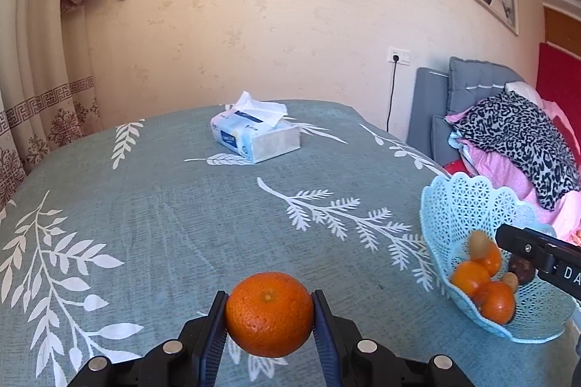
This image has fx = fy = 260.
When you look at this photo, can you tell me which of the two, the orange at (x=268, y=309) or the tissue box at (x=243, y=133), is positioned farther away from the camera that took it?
When the orange at (x=268, y=309) and the tissue box at (x=243, y=133) are compared by camera distance, the farther is the tissue box.

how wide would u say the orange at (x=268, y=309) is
The real-world width of the orange at (x=268, y=309) is close to 1.5 inches.

